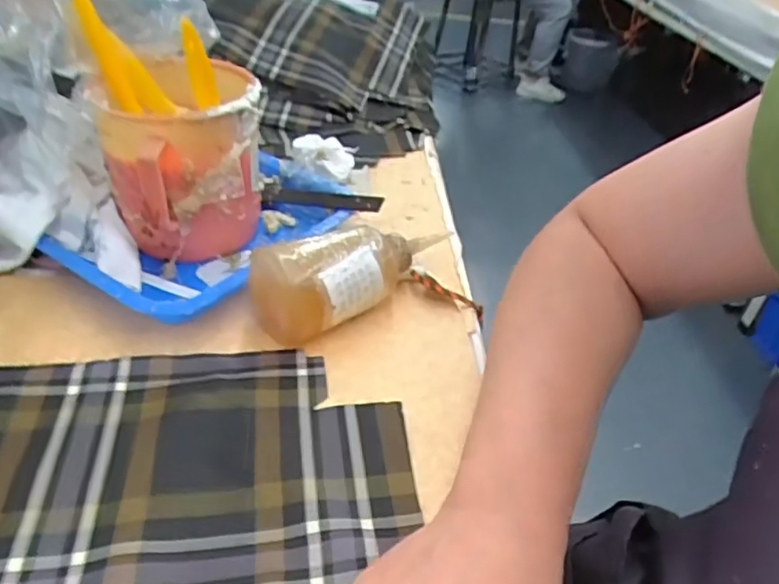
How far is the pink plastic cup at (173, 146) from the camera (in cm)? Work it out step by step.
Edges: (178, 57), (178, 260)
Physical span ≈ 16.1 cm
Span in pixels = 260 - 57 = 203 px
Focal length ≈ 620 px
Depth = focal length × physical span / span in pixels = 620 × 16.1 / 203 = 49.2 cm
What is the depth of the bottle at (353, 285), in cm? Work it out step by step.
Edges: (249, 277), (451, 233)
Physical span ≈ 15.0 cm
Span in pixels = √((451 - 249)² + (277 - 233)²) = 207 px
Depth = focal length × physical span / span in pixels = 620 × 15.0 / 207 = 44.9 cm
